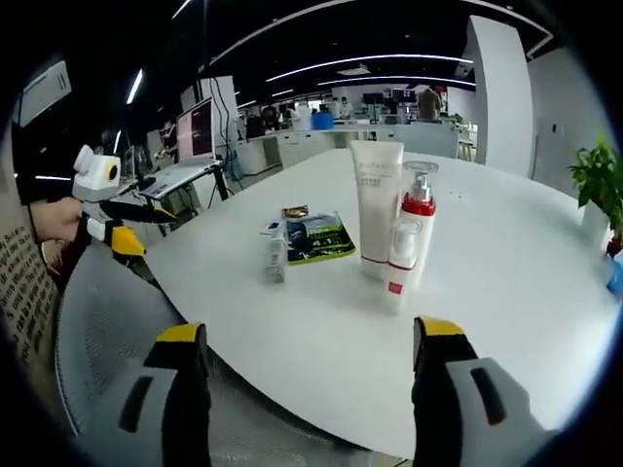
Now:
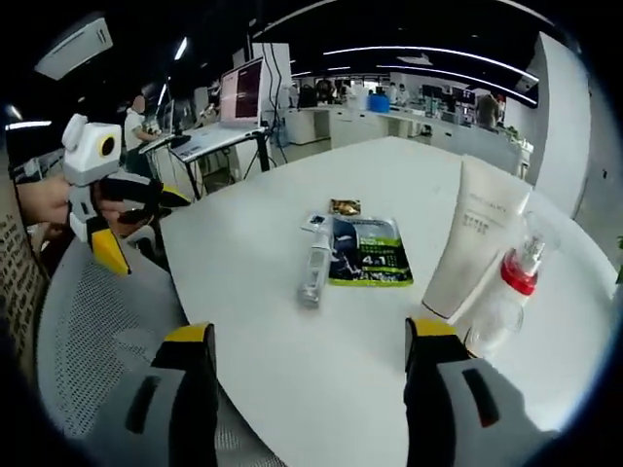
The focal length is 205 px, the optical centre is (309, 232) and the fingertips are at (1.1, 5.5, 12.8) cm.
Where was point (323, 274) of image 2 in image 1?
[282, 257]
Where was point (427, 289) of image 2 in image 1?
[360, 245]
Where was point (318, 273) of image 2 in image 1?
[278, 256]
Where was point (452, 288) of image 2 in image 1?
[375, 236]
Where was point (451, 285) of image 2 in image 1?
[373, 233]
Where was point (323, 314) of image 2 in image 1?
[288, 286]
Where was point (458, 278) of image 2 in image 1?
[376, 226]
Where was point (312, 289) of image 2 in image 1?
[275, 266]
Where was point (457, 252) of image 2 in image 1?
[366, 207]
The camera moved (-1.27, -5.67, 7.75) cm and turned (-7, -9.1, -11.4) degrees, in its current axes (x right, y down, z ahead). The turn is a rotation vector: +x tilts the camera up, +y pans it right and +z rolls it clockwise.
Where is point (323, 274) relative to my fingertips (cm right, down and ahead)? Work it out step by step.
Match in image 1: (282, 257)
Lens distortion: small
Corrected for the turn = (282, 257) rotated by (7, 9.1, 11.4) degrees = (313, 229)
Shift in y = 229 − 274 = -45 px
Pixels from centre = 229 − 232 = -3 px
Depth = (focal length × move down − pixels from centre × move ahead) ÷ shift = (205 × (-5.67) − (-3) × 7.75) ÷ (-45) = (-1162.35 − (-23.25)) ÷ (-45) = -1139.1 ÷ (-45) = 25.3 cm
Right of the camera = (x − centre x) × depth ÷ focal length = (323 − 309) × 25.3 ÷ 205 = 1.7 cm
Down from the camera = (y − centre y) × depth ÷ focal length = (274 − 232) × 25.3 ÷ 205 = 5.2 cm
Offset = (right, down, depth) − fingertips = (1.7, 5.2, 25.3) − (1.1, 5.5, 12.8) = (0.6, -0.3, 12.5) cm
Between the fingers? no
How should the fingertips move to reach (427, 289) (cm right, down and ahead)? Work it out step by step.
Match in image 1: (360, 245)
Lens distortion: too large to triangulate
Depth by eye ≈ 18.5 cm
Right of the camera ≈ 12.5 cm
Down from the camera ≈ 6.0 cm
Offset = (right, down, depth) − fingertips = (12.5, 6.0, 18.5) − (1.1, 5.5, 12.8) = (11.4, 0.5, 5.7) cm
Between the fingers? no
